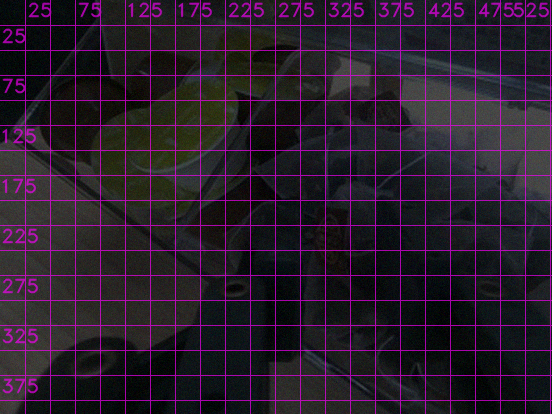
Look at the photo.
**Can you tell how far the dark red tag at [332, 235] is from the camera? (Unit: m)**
0.097 m

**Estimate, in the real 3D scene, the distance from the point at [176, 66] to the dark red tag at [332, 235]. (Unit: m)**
0.163 m

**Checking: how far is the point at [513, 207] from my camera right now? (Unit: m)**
0.128 m

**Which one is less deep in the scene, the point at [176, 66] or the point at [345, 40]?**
the point at [345, 40]

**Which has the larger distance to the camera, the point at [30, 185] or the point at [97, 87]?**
the point at [30, 185]

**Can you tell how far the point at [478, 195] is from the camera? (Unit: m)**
0.133 m

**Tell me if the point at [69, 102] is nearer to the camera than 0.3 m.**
yep

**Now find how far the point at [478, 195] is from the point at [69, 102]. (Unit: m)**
0.204 m

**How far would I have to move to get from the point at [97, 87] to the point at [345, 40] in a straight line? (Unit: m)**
0.152 m

